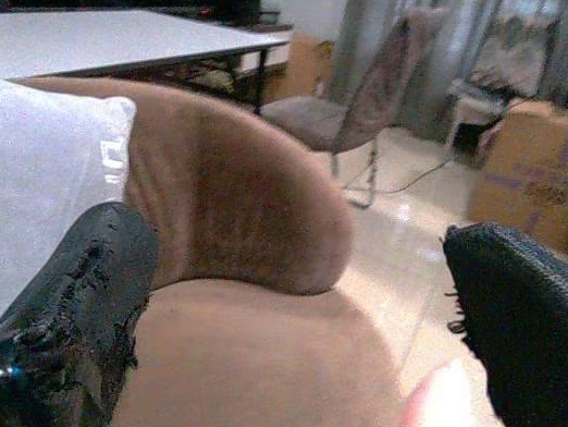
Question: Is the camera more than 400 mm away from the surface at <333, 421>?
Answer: Yes

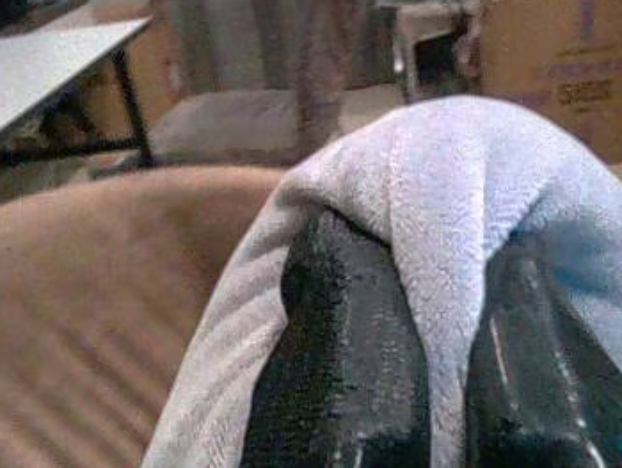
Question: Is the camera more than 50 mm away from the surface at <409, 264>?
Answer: Yes

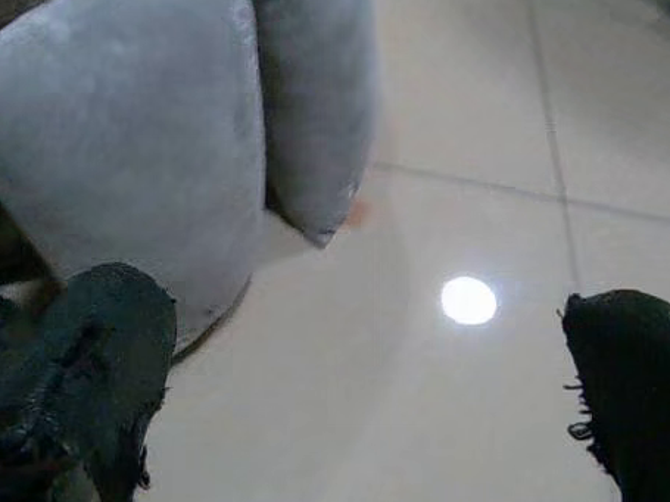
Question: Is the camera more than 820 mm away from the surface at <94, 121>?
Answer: No

